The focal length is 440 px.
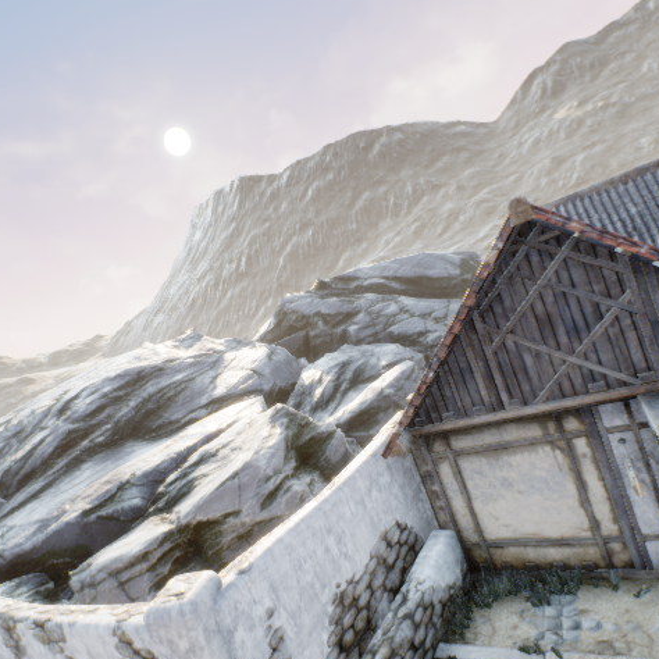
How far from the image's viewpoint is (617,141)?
70119 millimetres

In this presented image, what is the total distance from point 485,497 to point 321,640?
3697 mm

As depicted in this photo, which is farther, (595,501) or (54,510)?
(54,510)

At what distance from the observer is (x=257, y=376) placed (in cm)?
1896

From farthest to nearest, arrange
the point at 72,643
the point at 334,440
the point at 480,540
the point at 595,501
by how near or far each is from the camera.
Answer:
the point at 334,440 > the point at 480,540 > the point at 595,501 > the point at 72,643

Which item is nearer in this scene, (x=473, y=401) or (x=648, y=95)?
(x=473, y=401)

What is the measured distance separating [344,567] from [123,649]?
10.1ft

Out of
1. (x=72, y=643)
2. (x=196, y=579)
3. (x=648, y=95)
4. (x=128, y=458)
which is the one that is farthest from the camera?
(x=648, y=95)

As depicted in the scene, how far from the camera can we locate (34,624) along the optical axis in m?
5.97

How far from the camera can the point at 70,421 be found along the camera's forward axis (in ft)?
56.4

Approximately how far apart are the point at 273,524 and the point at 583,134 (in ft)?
292

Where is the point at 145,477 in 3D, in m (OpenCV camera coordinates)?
(-5.67, 4.56, 13.05)

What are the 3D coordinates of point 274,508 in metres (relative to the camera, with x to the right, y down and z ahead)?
(-1.20, 3.84, 9.29)

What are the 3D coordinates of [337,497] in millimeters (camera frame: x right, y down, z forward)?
(95, 2611, 6812)

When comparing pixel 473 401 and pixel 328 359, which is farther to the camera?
pixel 328 359

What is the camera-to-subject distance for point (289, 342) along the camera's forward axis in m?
26.3

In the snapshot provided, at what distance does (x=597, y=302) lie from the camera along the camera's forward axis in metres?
6.41

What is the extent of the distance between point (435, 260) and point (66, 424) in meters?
22.5

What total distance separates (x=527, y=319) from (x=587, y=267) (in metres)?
1.00

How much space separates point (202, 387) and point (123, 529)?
26.9ft

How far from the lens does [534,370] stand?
690 centimetres

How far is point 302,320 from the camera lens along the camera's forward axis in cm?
2696

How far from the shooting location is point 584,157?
2736 inches
